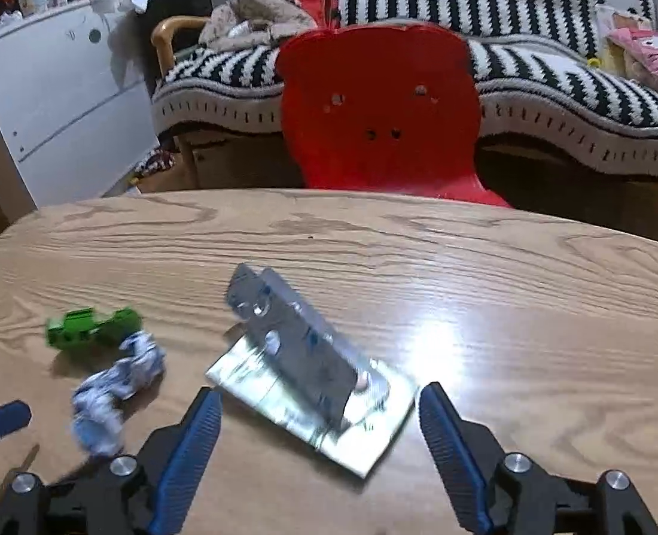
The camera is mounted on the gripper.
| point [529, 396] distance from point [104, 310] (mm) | 308 |
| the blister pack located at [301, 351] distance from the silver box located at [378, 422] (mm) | 51 |
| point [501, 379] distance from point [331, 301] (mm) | 118 |
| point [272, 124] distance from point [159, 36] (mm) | 486 |
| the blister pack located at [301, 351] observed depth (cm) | 17.1 |
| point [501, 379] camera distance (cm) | 18.4 |
